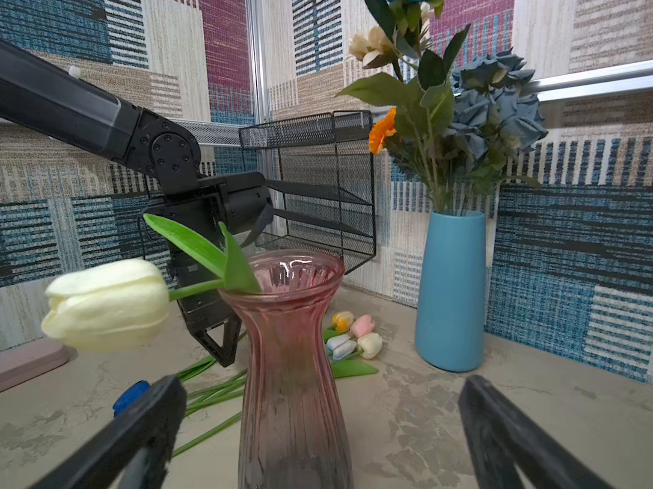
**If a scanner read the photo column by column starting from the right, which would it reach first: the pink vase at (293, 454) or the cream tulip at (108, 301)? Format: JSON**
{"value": "the pink vase"}

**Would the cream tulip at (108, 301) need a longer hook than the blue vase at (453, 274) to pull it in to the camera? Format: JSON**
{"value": "no"}

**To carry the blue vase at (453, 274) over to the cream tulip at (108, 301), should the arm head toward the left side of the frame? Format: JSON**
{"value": "yes"}

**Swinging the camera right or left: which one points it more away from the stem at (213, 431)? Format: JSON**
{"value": "right"}

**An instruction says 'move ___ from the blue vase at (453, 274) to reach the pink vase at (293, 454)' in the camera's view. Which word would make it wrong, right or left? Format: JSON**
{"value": "right"}

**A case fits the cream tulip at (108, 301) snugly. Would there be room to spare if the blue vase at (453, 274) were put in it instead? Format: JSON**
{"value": "no"}

